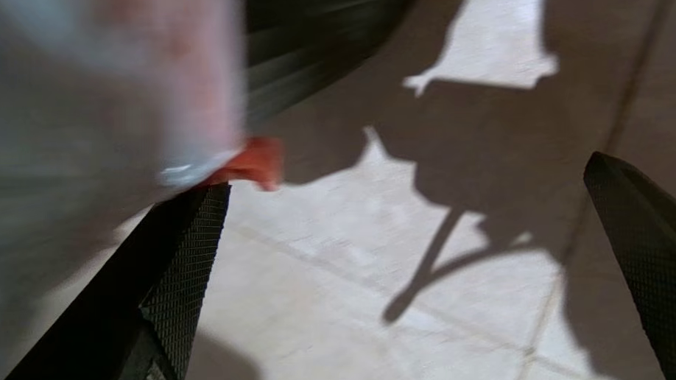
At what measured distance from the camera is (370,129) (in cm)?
22.4

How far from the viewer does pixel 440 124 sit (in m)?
0.21

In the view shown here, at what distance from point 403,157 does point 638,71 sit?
0.10m

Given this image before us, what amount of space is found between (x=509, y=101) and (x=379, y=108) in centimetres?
5.9

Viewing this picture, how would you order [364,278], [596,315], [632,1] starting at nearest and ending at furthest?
[632,1], [596,315], [364,278]

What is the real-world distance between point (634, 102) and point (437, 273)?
4.57 inches

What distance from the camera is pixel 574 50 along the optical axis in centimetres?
16.7

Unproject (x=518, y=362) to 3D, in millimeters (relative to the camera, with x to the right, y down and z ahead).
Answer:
(88, 85, 227)

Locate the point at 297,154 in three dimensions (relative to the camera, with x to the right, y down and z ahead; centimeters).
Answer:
(-2.1, -1.9, 25.0)

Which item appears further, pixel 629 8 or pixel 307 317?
pixel 307 317

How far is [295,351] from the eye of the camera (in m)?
0.31

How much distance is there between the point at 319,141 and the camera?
0.24 meters

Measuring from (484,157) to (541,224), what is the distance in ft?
0.12

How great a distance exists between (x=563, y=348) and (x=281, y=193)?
162 mm

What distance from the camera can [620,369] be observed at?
0.667 feet

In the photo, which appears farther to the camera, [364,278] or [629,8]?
[364,278]

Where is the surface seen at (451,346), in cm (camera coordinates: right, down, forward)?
(5.9, 8.2, 24.4)

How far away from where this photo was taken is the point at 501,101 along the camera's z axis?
0.19m

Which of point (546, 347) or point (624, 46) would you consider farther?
point (546, 347)

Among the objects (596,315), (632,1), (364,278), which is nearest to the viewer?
(632,1)

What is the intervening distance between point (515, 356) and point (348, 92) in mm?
152

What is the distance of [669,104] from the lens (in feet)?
0.52

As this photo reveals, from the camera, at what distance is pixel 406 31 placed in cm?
19.6
